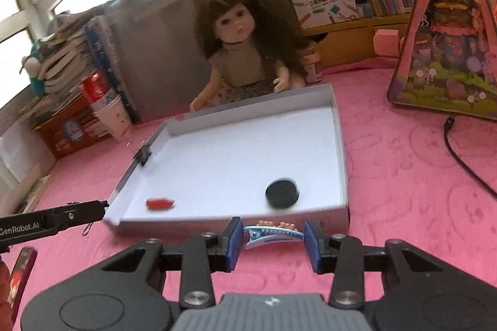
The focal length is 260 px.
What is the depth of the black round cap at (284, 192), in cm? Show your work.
True size: about 3.4 cm
Edge pixels: (265, 197), (298, 190)
Size in the image = sqrt((298 - 265)^2 + (197 - 190)^2) = 34 px
Depth = focal length * true size / size in the image = 260 * 3.4 / 34 = 26.0 cm
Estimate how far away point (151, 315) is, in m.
0.05
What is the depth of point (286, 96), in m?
0.38
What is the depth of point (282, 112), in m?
0.40
